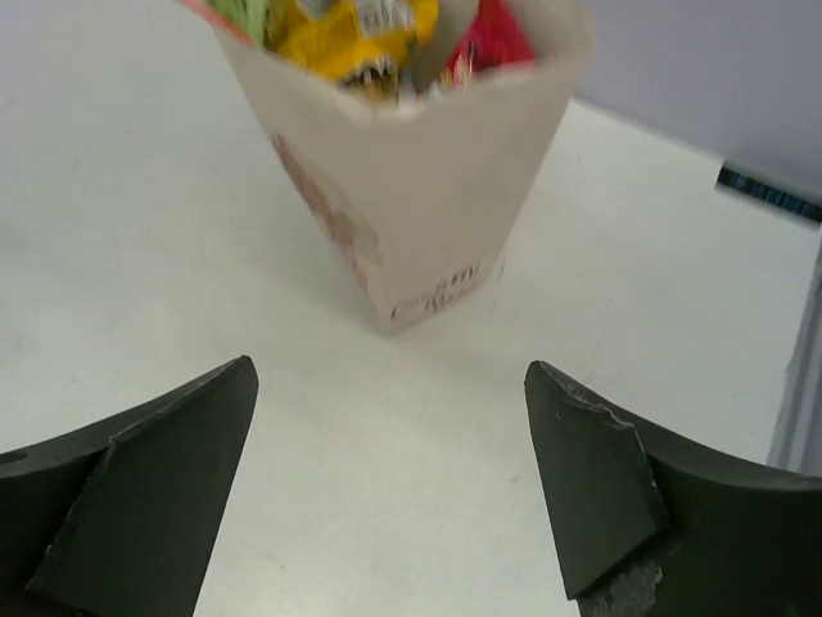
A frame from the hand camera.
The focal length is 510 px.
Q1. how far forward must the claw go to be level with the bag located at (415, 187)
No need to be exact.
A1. The bag located at (415, 187): 14 centimeters.

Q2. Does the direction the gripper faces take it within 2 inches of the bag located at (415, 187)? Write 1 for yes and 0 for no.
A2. 1

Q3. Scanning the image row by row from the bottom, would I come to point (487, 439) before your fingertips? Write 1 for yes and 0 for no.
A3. 1.

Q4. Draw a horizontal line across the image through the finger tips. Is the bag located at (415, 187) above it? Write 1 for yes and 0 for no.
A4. 1.

